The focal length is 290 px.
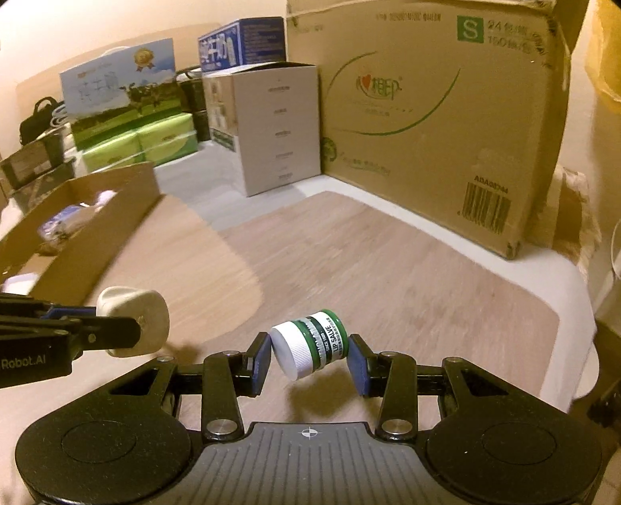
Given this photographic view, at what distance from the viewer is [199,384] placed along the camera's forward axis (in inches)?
3.29

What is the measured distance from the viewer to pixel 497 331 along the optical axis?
8.25 inches

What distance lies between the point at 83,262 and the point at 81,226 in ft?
0.63

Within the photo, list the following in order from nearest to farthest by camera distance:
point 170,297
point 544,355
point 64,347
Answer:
point 64,347
point 544,355
point 170,297

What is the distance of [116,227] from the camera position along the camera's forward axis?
0.33 metres

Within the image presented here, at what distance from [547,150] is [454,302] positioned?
0.642 feet

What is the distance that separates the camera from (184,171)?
0.53m

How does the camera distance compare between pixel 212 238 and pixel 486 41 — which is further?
pixel 212 238

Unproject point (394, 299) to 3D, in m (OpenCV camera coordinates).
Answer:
(0.074, 0.040, 0.251)

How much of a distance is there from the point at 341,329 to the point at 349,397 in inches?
3.12

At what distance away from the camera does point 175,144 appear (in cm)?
58.3

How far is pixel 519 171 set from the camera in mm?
231

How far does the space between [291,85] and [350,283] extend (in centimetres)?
28.1

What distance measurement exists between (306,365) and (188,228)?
0.966 feet

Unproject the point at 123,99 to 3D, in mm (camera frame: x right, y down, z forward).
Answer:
(-408, -345, 500)

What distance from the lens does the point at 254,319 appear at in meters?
0.24

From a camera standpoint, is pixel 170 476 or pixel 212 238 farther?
pixel 212 238

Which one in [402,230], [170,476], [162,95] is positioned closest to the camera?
[170,476]

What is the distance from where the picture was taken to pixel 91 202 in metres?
0.44

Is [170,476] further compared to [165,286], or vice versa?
[165,286]

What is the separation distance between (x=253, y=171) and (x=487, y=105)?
306 millimetres

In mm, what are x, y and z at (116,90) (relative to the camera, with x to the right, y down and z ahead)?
(-419, -361, 478)

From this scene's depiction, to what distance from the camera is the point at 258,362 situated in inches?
3.90
